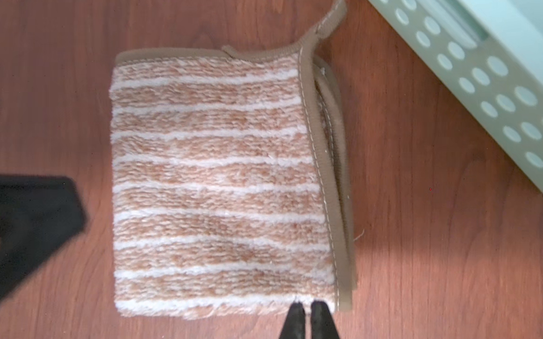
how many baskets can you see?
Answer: There is one basket, partly in view.
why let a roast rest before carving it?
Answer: Resting lets the juices settle back through the meat so less runs out when it's cut.
Depth-wise, which is further back, the table near (x=24, y=14) or pixel (x=380, y=74)?
Answer: The table near (x=24, y=14).
How far is the cloth near (x=226, y=183) from me, looking through this camera (cm)?
Answer: 16.6 centimetres.
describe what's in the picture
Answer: A folded brown-and-white striped cloth with tan edging lies on a reddish-brown wood-grain surface, with part of a pale green perforated basket at the top right and dark gripper parts at the left and bottom edges.
Depth to pixel (x=134, y=154), please. Measure in cm.
Answer: 18.1 centimetres.
i need the depth for the basket near (x=436, y=62)
Measure in cm.
Answer: 14.1 centimetres.
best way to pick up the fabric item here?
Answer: Pinch it firmly by an edge or the corner loop, making sure to catch all the folded layers.
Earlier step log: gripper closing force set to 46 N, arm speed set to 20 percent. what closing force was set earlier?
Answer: 46 N
